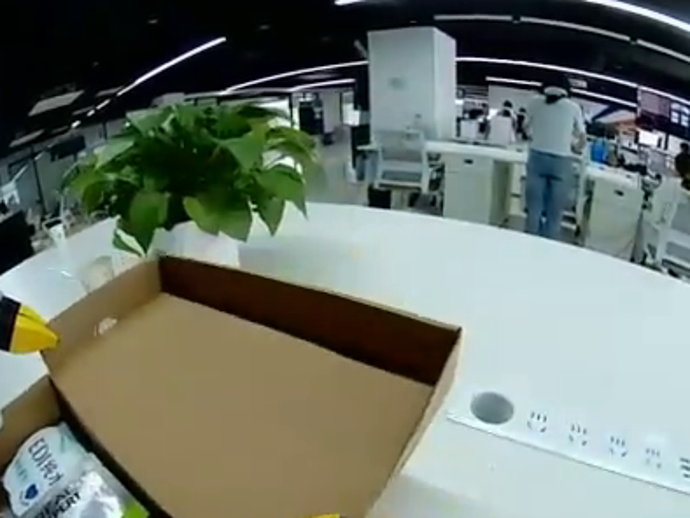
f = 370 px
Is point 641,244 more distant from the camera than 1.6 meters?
Yes.

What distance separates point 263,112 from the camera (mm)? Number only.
482

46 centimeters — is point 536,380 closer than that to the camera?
Yes.

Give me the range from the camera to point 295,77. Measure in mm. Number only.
5862

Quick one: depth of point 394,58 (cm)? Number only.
487.4

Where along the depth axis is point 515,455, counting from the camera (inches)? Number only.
9.7

